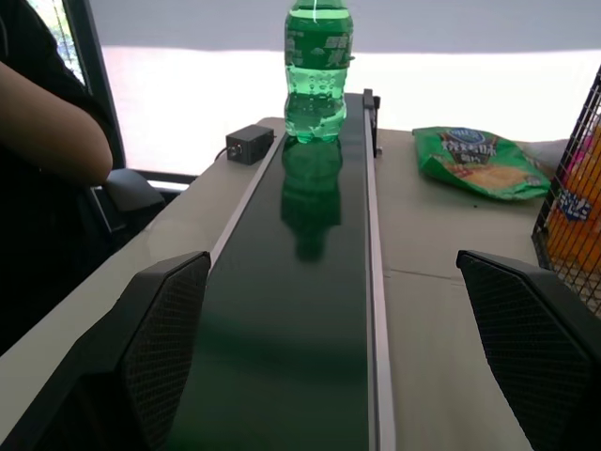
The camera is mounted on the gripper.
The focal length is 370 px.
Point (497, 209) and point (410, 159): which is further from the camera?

Point (410, 159).

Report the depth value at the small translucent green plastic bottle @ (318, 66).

34.3 centimetres.

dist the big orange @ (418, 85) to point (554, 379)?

Big orange not visible.

